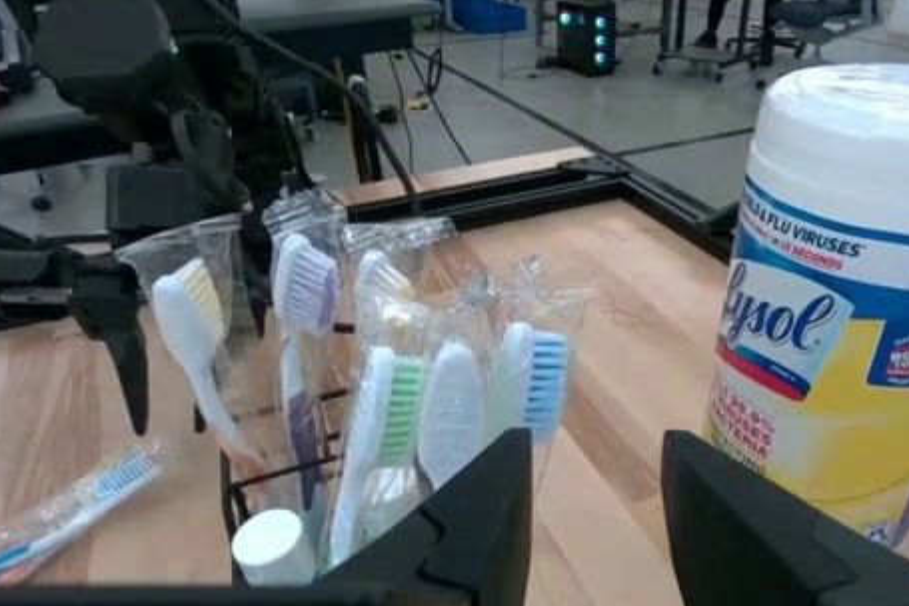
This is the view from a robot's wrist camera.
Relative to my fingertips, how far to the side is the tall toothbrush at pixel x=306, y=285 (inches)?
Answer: 3.0 inches left
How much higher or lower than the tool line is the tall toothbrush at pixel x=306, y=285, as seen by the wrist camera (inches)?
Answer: 0.2 inches up
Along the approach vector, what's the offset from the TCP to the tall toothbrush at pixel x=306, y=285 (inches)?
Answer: 3.4 inches
